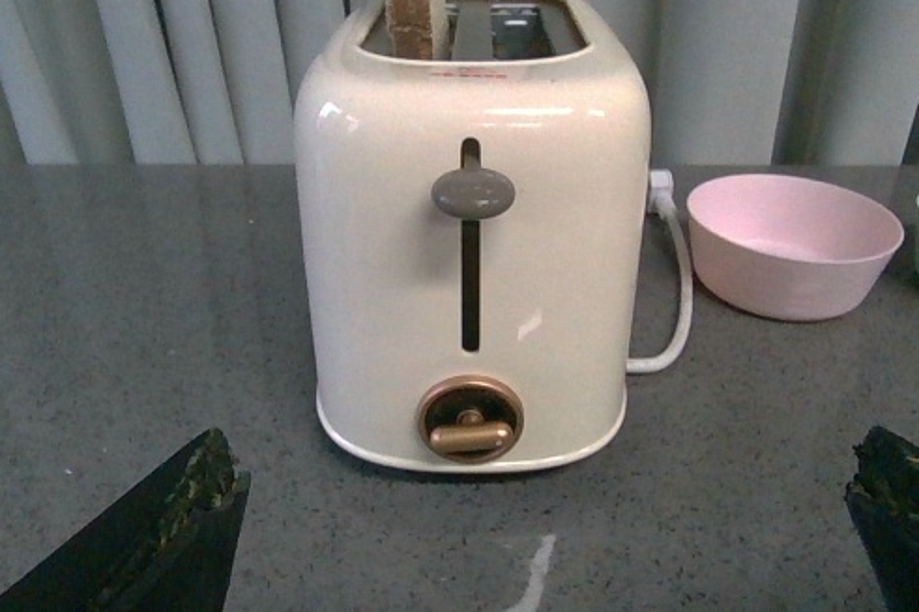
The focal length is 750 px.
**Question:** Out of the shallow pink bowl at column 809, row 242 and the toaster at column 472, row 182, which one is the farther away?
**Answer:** The shallow pink bowl.

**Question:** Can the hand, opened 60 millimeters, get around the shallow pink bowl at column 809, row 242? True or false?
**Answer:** false

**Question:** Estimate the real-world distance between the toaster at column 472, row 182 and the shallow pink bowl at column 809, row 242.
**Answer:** About 0.341 meters apart.

